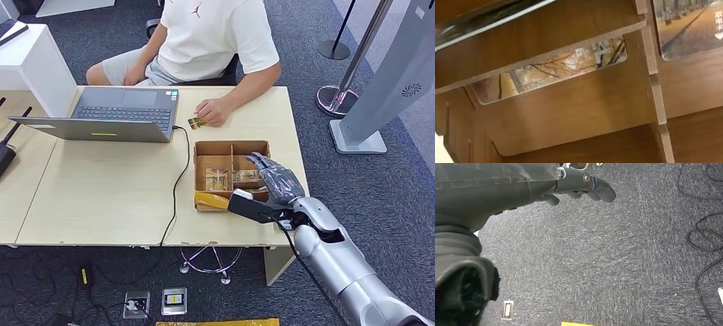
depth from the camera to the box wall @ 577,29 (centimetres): 15
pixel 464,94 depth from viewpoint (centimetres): 20
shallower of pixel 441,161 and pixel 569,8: pixel 569,8
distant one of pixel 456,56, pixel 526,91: pixel 526,91
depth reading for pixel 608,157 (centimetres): 22
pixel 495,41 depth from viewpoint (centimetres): 16
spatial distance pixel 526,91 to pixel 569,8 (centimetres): 7
